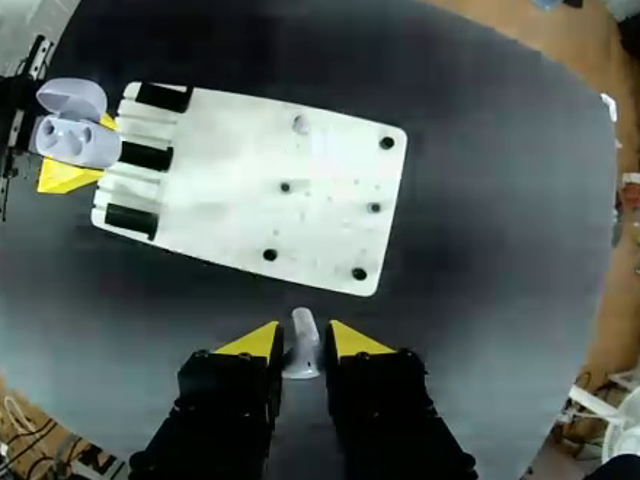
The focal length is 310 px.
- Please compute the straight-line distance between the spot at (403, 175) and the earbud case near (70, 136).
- approx. 0.267m
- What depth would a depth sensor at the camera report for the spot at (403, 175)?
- approx. 0.281m
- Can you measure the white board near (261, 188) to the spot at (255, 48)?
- approx. 0.150m
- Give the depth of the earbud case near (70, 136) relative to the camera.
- approx. 0.111m
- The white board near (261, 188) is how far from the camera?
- approx. 0.269m
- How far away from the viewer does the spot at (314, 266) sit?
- approx. 0.275m
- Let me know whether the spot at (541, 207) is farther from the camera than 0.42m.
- no
